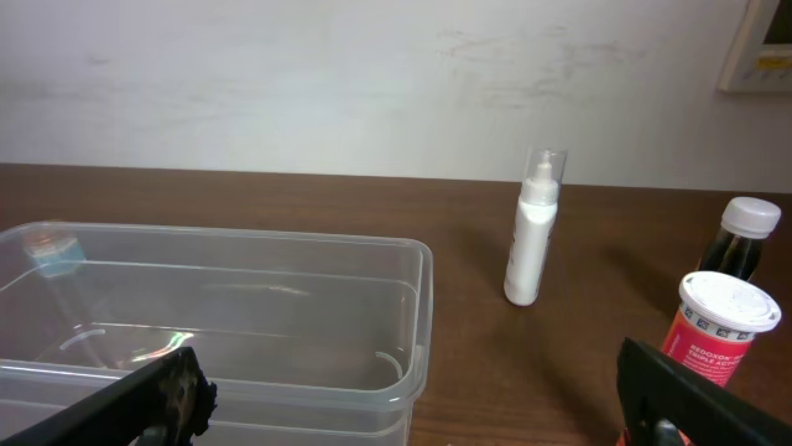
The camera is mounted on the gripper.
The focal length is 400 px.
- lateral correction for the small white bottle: Right.
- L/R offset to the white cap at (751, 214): 10.1 inches right.
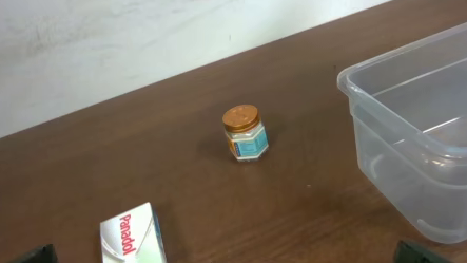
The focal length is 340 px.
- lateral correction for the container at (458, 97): Right.
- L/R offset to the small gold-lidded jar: 0.7 inches right.
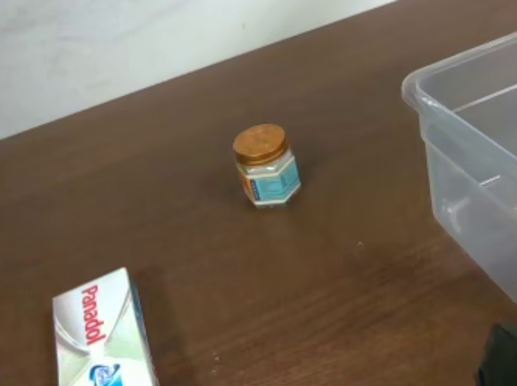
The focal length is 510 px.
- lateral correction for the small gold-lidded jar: Right.
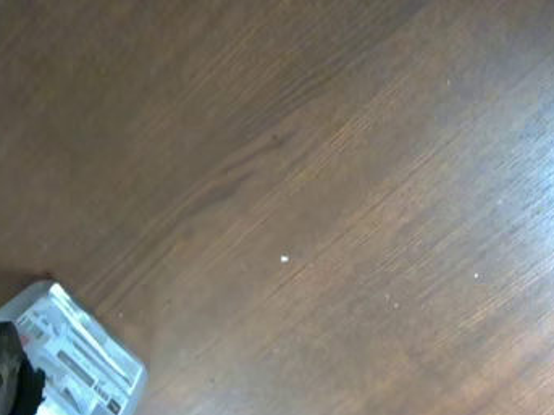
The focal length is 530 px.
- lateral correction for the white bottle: Left.
